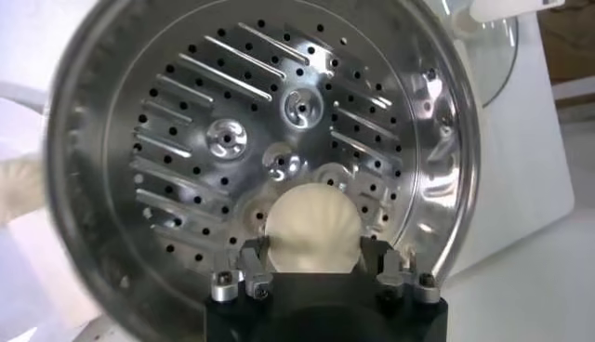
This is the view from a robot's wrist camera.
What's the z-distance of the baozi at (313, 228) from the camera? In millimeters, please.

226 mm

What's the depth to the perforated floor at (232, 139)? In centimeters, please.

26.5 cm

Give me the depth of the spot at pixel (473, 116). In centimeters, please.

23.6 cm

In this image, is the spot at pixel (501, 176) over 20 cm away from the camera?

yes

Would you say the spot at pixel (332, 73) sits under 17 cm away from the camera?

no

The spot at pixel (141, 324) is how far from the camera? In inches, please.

8.2 in

